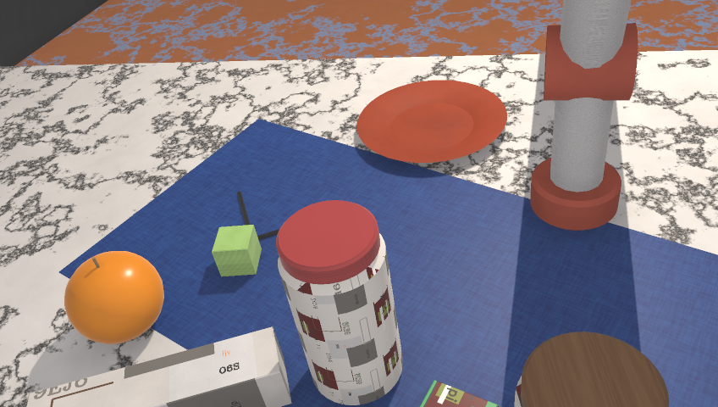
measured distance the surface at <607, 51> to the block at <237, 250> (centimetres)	34.5
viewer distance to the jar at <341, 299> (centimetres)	38.8
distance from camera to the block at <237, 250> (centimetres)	56.7
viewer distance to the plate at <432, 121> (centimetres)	73.4
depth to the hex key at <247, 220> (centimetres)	64.3
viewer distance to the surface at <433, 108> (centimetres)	75.6
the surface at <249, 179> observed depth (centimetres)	70.3
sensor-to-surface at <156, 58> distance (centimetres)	268.9
